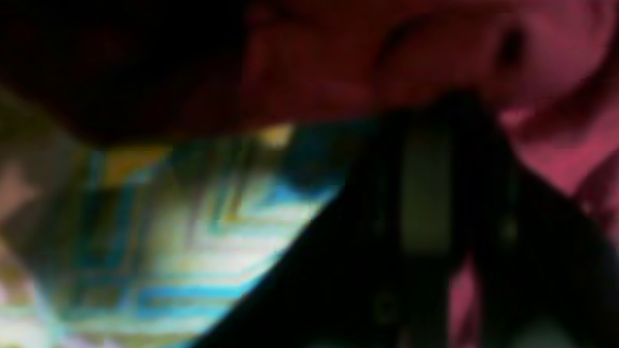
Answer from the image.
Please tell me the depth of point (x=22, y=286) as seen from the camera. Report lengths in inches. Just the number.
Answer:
4.7
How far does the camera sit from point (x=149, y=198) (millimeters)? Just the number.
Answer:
116
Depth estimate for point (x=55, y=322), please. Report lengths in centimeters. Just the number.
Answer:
12.5
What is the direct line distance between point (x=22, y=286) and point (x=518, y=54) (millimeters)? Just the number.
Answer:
97
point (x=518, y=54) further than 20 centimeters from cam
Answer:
No.
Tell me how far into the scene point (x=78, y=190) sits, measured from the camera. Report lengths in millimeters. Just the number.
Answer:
111
